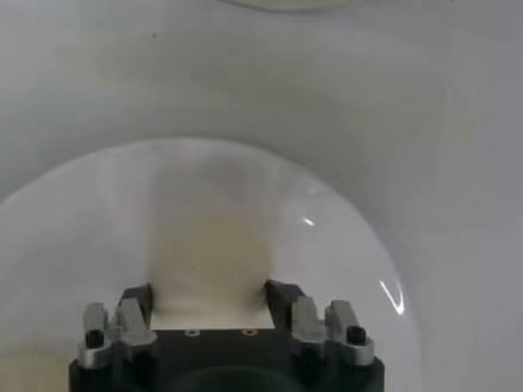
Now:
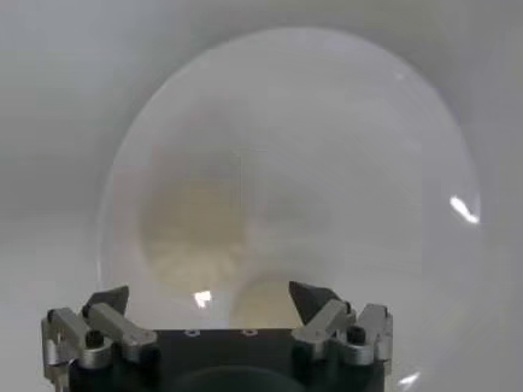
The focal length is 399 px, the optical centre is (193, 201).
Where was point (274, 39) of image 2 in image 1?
[130, 155]
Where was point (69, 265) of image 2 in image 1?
out of view
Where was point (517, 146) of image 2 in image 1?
[456, 256]
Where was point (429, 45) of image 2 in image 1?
[346, 142]
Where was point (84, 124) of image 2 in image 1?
out of view
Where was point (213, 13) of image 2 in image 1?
[62, 113]
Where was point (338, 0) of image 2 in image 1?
[229, 92]
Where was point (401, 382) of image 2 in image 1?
out of view
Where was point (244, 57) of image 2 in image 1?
[89, 180]
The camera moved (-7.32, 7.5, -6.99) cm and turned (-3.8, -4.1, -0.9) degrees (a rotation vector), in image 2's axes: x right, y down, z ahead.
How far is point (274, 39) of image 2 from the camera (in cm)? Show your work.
Same point in image 1: (130, 155)
Lens distortion: small
Without the rotation = (130, 155) rotated by (3.8, 4.1, 0.9) degrees = (159, 128)
Shift in x = 159 - 274 = -115 px
Pixels from centre = 159 - 193 = -34 px
Depth = (focal length * move right - pixels from centre * move ahead) / shift = (399 * (-7.32) - (-34) * (-6.99)) / (-115) = (-2920.68 - 237.66) / (-115) = -3158.34 / (-115) = 27.5 cm
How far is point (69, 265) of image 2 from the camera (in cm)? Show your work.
Same point in image 1: out of view, so can't triangulate
Depth by eye ~ 29.3 cm
